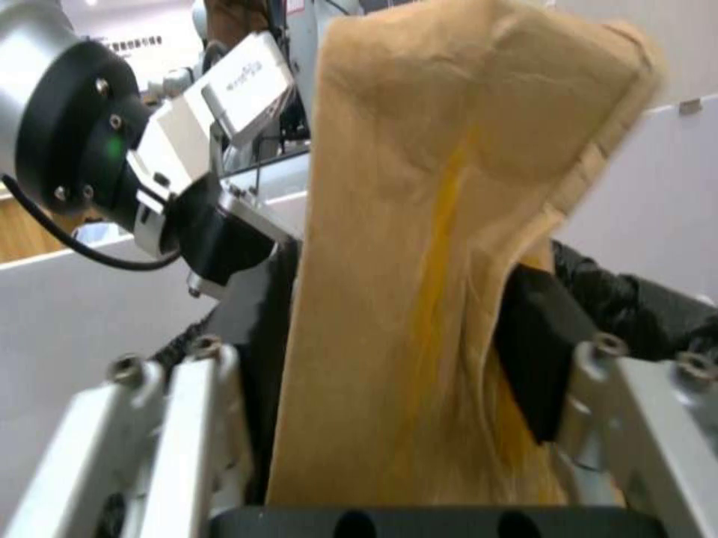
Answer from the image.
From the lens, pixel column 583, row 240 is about 26.8in away.
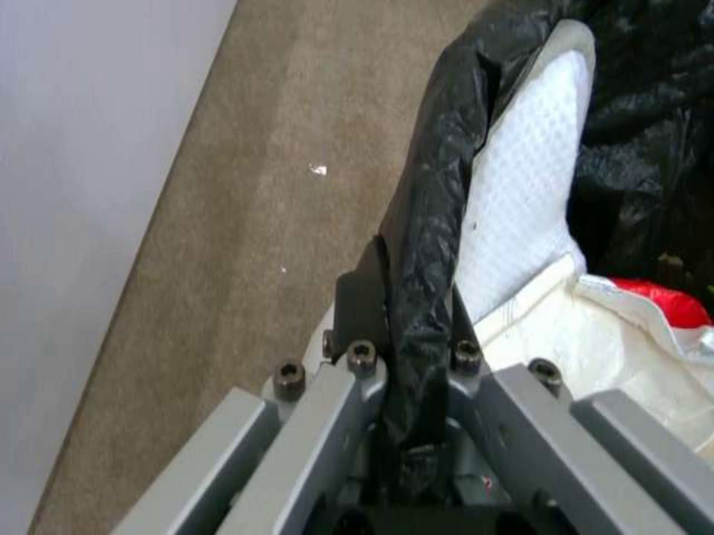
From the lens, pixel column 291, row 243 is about 22.2in away.
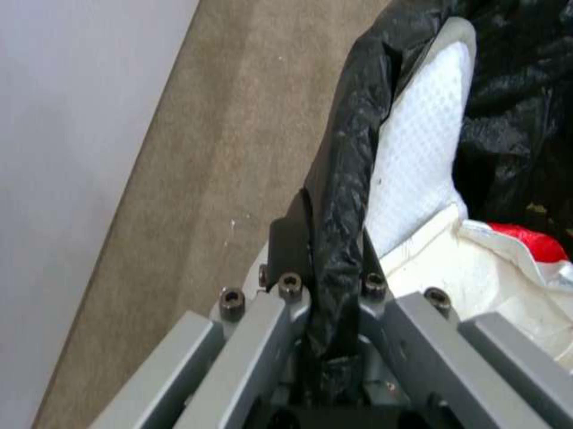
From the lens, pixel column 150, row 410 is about 2.5in away.
